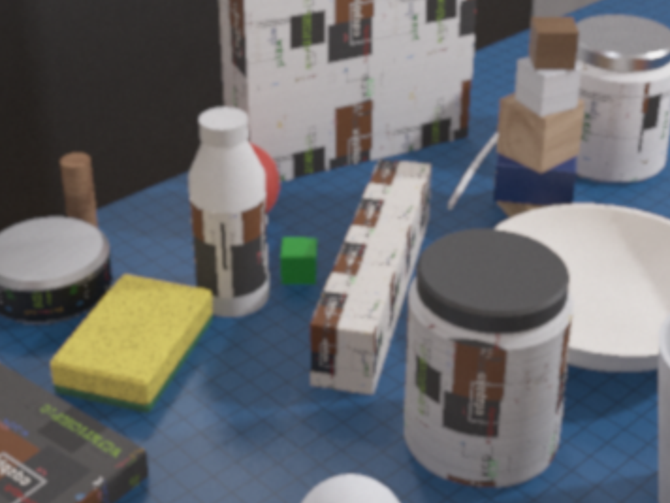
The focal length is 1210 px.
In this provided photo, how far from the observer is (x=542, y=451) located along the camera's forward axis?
0.673m

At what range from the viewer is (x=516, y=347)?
620mm

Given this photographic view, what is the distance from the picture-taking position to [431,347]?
63.8 cm

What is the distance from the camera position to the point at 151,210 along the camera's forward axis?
0.925 m

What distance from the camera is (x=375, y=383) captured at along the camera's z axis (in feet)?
2.456

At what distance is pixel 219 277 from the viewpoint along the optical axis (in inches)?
31.29

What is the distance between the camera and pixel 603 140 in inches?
36.69

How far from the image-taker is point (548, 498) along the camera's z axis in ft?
2.207
